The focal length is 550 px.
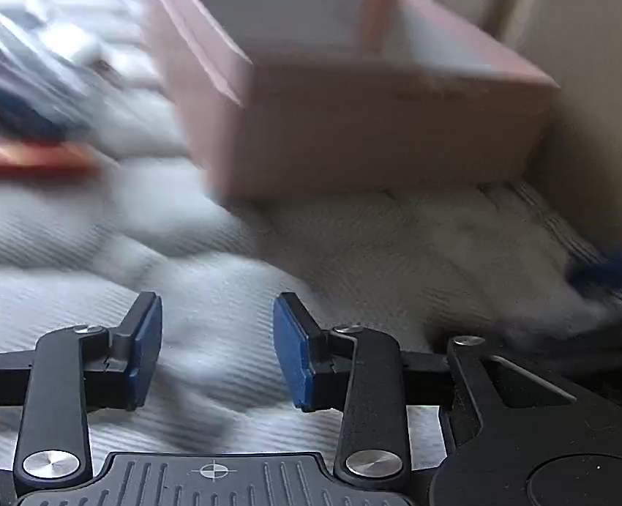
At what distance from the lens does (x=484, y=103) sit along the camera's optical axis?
267 millimetres

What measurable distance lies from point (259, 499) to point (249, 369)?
4.53 inches

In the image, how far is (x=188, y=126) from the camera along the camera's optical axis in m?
0.26

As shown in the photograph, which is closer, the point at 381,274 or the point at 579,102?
the point at 381,274

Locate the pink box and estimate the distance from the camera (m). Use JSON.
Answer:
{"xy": [348, 99], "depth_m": 0.229}

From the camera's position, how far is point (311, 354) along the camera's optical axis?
0.11m

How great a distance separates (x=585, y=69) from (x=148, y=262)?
0.27 meters

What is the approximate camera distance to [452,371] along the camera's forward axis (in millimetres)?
96

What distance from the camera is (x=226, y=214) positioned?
0.773ft

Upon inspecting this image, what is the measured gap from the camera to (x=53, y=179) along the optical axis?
22.0 cm

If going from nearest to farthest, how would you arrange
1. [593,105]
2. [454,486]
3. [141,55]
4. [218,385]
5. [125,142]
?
1. [454,486]
2. [218,385]
3. [125,142]
4. [593,105]
5. [141,55]

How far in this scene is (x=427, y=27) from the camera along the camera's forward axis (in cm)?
37.6

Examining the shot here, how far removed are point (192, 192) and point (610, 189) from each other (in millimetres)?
236

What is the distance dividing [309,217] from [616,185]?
0.18 metres

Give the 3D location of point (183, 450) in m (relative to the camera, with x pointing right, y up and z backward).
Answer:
(-0.033, -0.056, -0.142)

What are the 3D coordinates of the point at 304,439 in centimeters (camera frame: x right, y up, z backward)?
(0.0, -5.6, -15.7)

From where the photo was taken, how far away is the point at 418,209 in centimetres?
28.1
